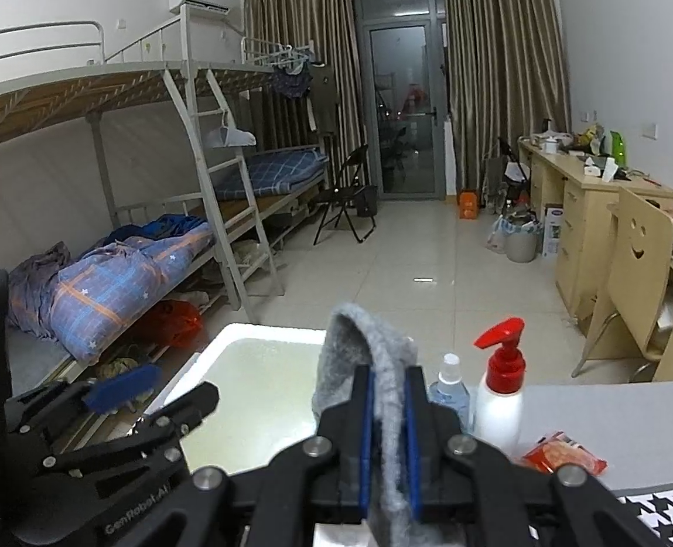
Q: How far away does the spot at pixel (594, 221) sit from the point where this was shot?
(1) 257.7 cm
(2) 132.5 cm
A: 2
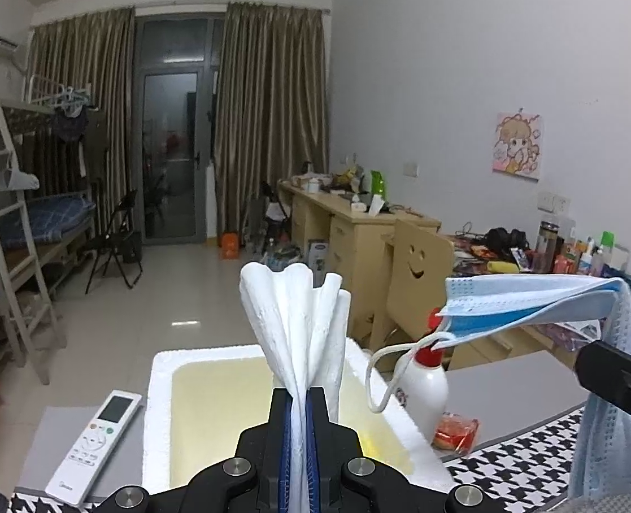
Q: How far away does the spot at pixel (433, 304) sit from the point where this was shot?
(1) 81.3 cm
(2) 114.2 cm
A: 2
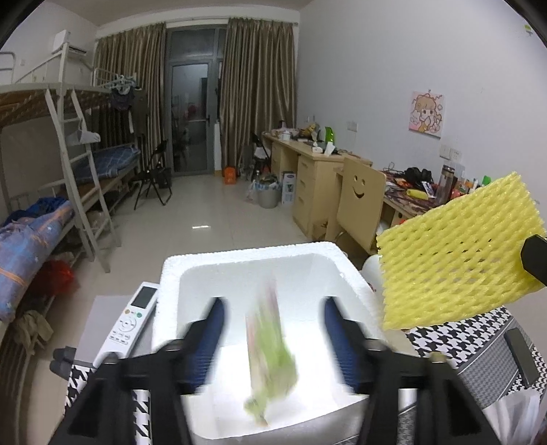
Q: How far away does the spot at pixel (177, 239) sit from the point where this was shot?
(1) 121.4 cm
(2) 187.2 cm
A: 2
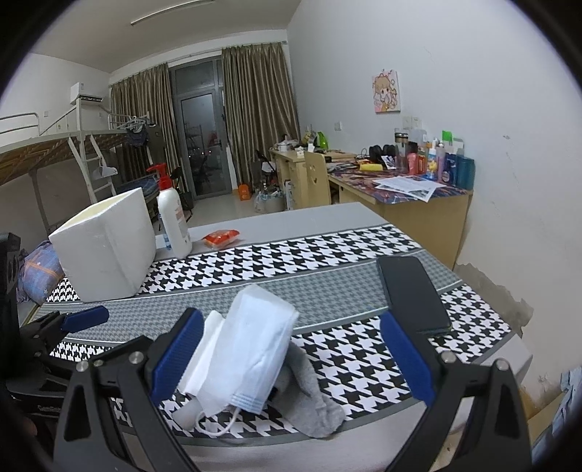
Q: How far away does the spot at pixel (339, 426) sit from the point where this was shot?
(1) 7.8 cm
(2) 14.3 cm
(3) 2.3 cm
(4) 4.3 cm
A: 2
